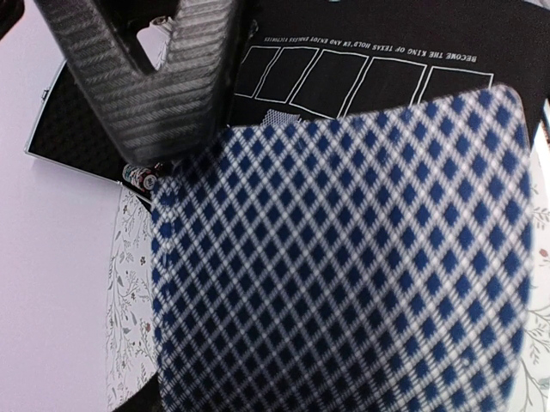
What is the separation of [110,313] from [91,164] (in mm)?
301

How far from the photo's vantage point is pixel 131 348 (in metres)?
0.44

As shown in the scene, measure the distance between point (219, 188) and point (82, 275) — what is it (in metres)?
0.59

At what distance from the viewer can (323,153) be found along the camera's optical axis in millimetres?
44

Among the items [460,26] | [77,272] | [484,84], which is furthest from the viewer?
[77,272]

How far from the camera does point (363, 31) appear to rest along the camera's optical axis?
0.32 meters

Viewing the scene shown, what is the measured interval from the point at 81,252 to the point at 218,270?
23.21 inches

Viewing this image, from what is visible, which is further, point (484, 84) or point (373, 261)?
point (484, 84)

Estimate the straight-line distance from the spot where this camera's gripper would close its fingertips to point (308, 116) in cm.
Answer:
29.3

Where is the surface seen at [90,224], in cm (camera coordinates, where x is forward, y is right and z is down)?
(52.3, -37.5, 4.6)

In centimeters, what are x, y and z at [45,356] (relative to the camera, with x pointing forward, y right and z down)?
(38.6, -43.3, 29.4)

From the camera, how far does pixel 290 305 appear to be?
0.140ft

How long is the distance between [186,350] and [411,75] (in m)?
0.32

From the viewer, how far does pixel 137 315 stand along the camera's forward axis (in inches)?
17.69

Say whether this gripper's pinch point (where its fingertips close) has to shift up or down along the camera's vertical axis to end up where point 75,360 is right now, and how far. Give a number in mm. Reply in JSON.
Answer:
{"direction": "down", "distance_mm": 267}

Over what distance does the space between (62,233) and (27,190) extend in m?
0.11

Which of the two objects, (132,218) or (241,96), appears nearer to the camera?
(241,96)

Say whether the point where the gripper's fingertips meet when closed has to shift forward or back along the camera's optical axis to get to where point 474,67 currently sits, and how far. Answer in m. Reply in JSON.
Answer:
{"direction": "forward", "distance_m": 0.126}

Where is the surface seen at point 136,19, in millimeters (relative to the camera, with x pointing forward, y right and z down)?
(82, -48, -64)

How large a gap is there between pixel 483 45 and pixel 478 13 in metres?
0.05

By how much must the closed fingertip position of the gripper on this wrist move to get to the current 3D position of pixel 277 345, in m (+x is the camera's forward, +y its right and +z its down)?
(-0.051, 0.000, -0.029)

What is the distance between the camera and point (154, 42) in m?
0.69

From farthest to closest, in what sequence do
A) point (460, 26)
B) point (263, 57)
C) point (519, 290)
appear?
point (263, 57), point (460, 26), point (519, 290)

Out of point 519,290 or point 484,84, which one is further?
point 484,84

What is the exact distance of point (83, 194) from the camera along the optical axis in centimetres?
51.6

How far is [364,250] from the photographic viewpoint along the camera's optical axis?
1.47 inches

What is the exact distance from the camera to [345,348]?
0.04 m
